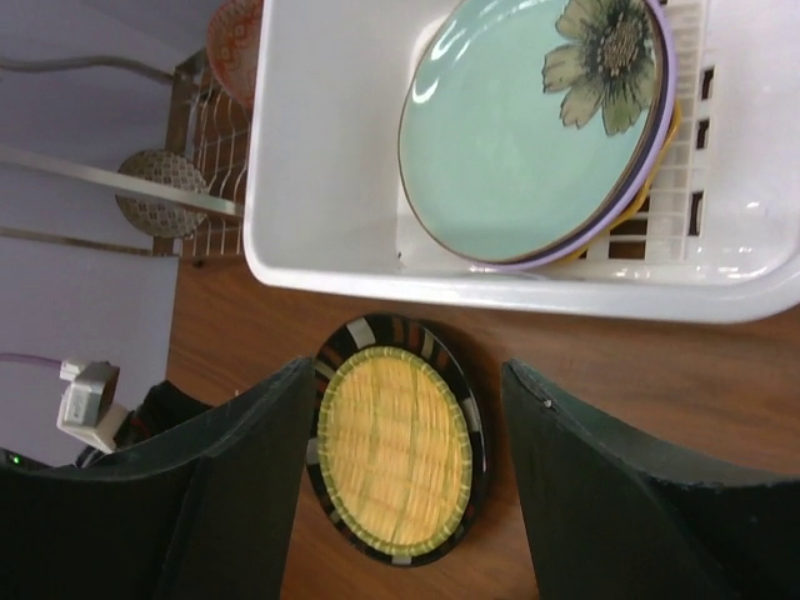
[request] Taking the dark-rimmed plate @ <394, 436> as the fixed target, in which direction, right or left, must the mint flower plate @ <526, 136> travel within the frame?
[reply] left
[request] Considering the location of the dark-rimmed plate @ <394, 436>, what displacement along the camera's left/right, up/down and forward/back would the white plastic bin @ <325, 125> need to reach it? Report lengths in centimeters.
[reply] 5.5 centimeters right, 26.5 centimeters down, 4.0 centimeters forward
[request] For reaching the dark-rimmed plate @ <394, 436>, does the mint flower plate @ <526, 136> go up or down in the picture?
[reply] down
